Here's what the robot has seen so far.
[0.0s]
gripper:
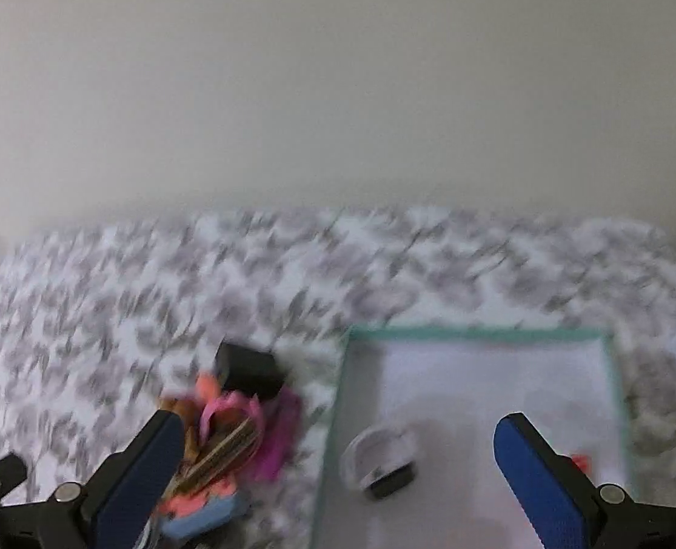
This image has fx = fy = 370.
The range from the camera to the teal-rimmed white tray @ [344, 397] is twenty-nine centimetres.
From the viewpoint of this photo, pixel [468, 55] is thirty-six centimetres away.
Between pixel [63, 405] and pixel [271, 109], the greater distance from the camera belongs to pixel [271, 109].
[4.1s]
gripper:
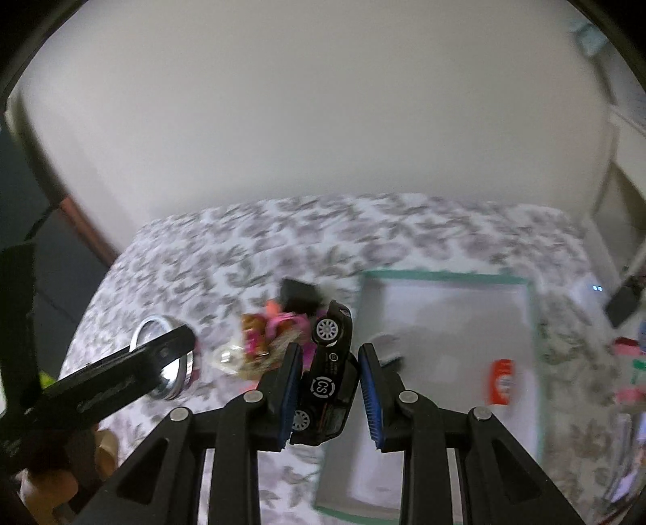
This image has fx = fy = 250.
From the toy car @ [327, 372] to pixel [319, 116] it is forty-five centimetres.
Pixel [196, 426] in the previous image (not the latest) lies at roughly twenty-six centimetres from the camera.
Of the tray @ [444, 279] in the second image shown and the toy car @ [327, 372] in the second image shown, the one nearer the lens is the toy car.
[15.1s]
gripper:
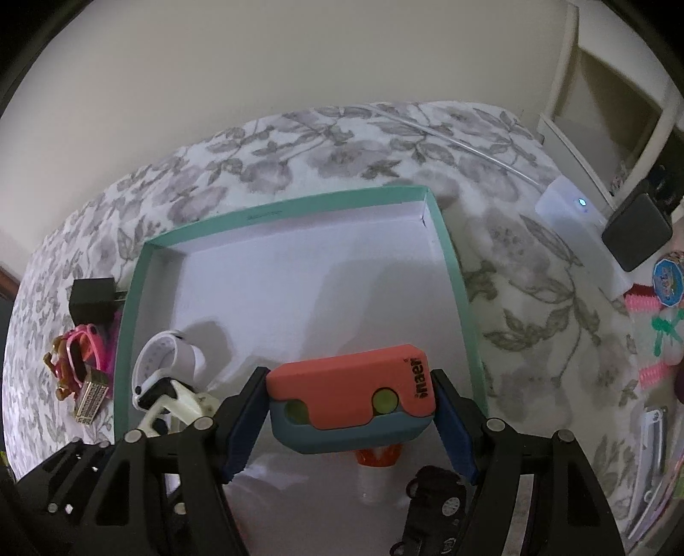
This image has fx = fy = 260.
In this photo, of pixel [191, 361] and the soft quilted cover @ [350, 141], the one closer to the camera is pixel [191, 361].
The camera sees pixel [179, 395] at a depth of twelve centimetres.
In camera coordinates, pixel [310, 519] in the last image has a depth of eleven centimetres.
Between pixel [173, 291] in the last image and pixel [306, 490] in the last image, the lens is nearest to pixel [306, 490] in the last image.
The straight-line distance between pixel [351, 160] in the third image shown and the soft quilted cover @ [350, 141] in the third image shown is three centimetres.
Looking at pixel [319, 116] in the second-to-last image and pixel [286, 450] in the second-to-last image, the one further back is pixel [319, 116] in the second-to-last image.
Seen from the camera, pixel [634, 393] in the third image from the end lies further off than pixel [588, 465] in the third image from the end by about four centimetres.
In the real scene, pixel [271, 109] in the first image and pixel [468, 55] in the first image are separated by twenty-five centimetres, point to point.
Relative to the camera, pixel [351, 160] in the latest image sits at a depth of twenty-two centimetres.
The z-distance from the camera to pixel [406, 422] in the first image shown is twenty-seven centimetres.
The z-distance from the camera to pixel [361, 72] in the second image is thirty centimetres.
